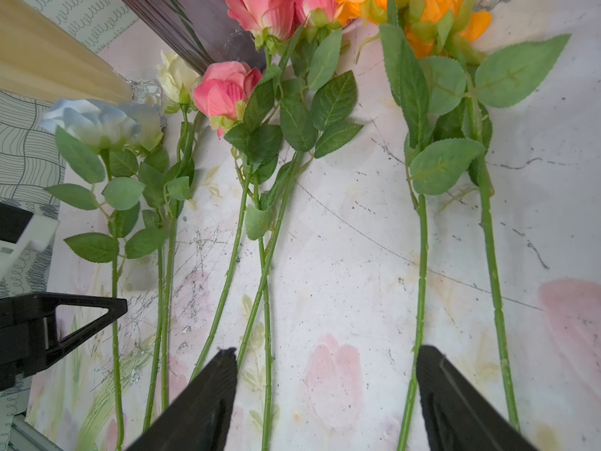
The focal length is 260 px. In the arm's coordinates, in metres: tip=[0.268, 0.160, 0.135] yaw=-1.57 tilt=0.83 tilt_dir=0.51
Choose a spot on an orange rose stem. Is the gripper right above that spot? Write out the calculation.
Orange rose stem: at (422, 197)
Where the gripper would land: (400, 320)
Gap right in the image ≈ 0.024 m
Gap up in the image ≈ 0.082 m
Image right, in the arm's axes = (cos(yaw), sin(yaw)) = (cos(-1.57), sin(-1.57)) = (0.001, -1.000)
Image up, in the arm's axes = (-sin(yaw), cos(yaw)) = (1.000, 0.001)
Move = gap right × image right + gap up × image up = 0.024 × (0.001, -1.000) + 0.082 × (1.000, 0.001) = (0.082, -0.024) m
New position = tip + move = (0.268, 0.160) + (0.082, -0.024) = (0.350, 0.136) m
Length of the move = √(0.082² + (-0.024)²) = 0.085 m
Lined up (within 0.02 m)? 0.085 ≥ 0.02, so no
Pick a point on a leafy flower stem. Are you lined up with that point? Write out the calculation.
Leafy flower stem: at (246, 181)
Where the gripper would land: (400, 320)
Gap right in the image ≈ -0.145 m
Gap up in the image ≈ 0.119 m
Image right, in the arm's axes = (cos(yaw), sin(yaw)) = (cos(-1.57), sin(-1.57)) = (0.001, -1.000)
Image up, in the arm's axes = (-sin(yaw), cos(yaw)) = (1.000, 0.001)
Move = gap right × image right + gap up × image up = -0.145 × (0.001, -1.000) + 0.119 × (1.000, 0.001) = (0.119, 0.145) m
New position = tip + move = (0.268, 0.160) + (0.119, 0.145) = (0.387, 0.305) m
Length of the move = √(0.119² + 0.145²) = 0.188 m
Lined up (within 0.02 m)? 0.188 ≥ 0.02, so no
